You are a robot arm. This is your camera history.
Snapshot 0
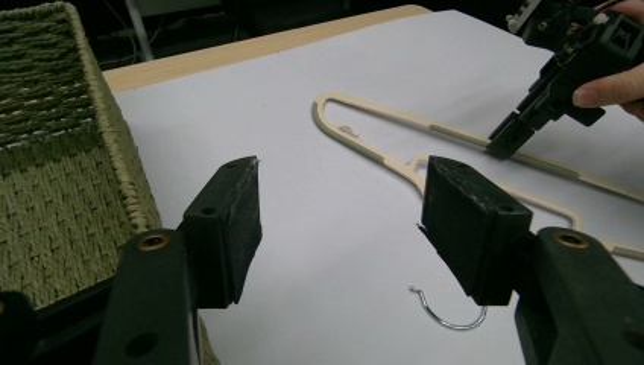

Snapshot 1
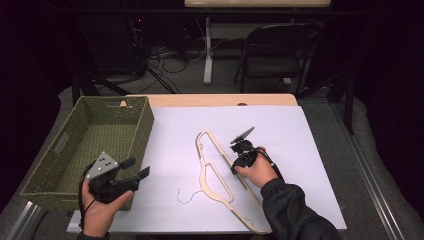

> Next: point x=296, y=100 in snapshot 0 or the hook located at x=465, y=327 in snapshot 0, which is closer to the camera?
The hook located at x=465, y=327 in snapshot 0
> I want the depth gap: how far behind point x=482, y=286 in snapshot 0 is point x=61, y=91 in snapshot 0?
225 millimeters
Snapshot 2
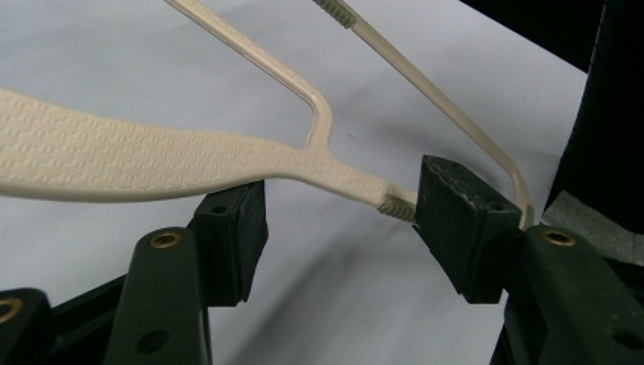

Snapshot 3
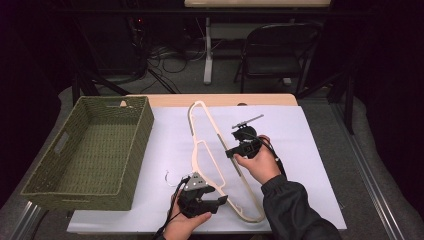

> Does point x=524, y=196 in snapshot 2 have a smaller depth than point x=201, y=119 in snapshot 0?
Yes
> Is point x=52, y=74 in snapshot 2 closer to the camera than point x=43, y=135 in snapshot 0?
Yes
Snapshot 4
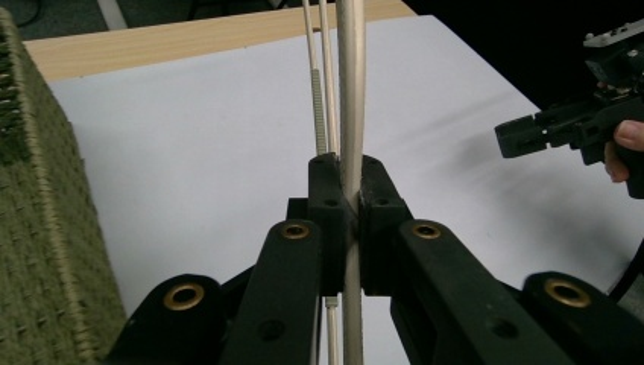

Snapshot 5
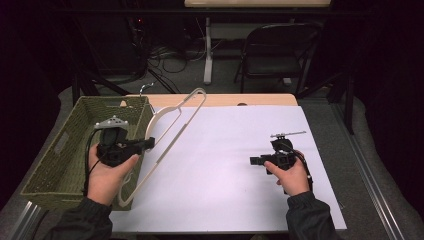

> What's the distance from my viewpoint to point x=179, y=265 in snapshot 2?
62 millimeters
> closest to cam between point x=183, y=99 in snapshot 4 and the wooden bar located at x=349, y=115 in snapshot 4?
The wooden bar located at x=349, y=115 in snapshot 4
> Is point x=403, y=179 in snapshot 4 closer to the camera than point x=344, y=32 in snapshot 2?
No
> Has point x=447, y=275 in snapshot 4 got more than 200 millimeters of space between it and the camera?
No
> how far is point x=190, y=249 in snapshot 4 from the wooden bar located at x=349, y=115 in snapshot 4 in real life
252 millimeters
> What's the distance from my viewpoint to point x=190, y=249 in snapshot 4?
292 millimeters
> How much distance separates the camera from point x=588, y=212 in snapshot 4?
440 millimeters
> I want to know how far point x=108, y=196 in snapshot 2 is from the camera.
68 millimeters
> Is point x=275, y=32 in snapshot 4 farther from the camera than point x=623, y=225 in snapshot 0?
Yes
